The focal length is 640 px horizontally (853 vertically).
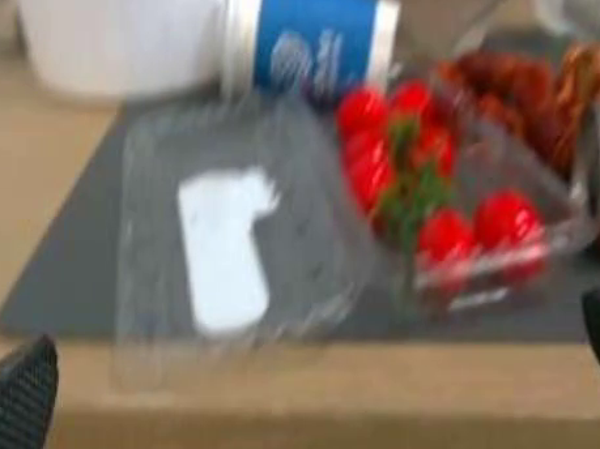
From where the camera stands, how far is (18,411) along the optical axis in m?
0.101

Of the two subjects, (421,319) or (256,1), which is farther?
(256,1)

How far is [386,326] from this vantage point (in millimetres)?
269

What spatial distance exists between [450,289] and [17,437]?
0.197 metres

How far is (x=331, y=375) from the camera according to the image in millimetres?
247

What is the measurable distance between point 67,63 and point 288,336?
0.306 metres

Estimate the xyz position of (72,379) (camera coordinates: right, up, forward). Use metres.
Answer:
(-0.091, -0.047, 0.246)

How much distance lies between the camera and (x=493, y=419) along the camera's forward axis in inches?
9.07

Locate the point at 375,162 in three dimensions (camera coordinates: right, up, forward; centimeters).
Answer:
(3.9, 2.3, 32.8)

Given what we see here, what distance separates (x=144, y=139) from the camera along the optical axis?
1.311ft

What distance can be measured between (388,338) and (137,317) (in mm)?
107

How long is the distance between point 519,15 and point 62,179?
46.8 cm

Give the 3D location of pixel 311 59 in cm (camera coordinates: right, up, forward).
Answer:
(0.8, 8.3, 44.0)

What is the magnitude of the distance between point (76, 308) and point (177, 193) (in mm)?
95

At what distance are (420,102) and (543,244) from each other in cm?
15.3

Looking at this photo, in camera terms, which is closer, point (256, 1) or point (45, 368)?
point (45, 368)

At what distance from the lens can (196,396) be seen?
237mm

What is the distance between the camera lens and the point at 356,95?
403 mm

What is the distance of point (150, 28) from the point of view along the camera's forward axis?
1.527 feet

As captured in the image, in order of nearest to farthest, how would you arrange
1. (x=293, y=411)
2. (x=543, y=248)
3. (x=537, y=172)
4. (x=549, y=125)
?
1. (x=293, y=411)
2. (x=543, y=248)
3. (x=537, y=172)
4. (x=549, y=125)

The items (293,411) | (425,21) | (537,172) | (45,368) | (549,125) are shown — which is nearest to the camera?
(45,368)

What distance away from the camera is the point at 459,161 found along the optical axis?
35.9 centimetres

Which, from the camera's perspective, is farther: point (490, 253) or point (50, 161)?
point (50, 161)
